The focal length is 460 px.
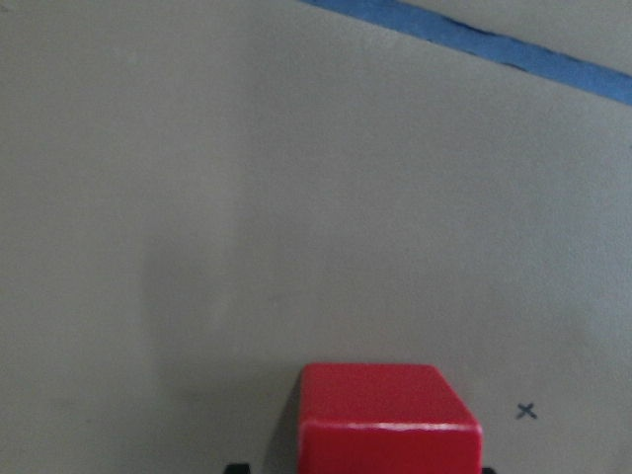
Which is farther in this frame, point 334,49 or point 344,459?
point 334,49

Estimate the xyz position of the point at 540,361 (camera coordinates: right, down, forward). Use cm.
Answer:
(8.5, 4.8, 17.3)

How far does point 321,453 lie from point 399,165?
0.099 m

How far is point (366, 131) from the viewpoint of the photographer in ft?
0.543

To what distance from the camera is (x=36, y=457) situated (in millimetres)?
175

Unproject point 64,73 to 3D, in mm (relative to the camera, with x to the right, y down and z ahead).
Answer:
(-91, -58, 163)

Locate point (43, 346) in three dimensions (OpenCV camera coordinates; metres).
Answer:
(-0.103, 0.042, 0.171)

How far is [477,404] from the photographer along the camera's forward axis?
6.86 inches

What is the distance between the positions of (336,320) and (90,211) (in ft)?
0.325

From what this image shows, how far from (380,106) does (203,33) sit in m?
0.068

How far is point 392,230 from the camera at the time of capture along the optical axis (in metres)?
0.168

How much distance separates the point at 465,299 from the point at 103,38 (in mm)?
162

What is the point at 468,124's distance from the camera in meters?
0.166

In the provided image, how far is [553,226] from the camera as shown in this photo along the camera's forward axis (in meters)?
0.169

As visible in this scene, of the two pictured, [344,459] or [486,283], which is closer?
[344,459]

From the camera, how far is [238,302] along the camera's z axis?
0.559ft

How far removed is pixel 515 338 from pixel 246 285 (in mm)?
103

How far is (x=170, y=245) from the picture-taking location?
0.168 meters

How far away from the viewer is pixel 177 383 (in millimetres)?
173
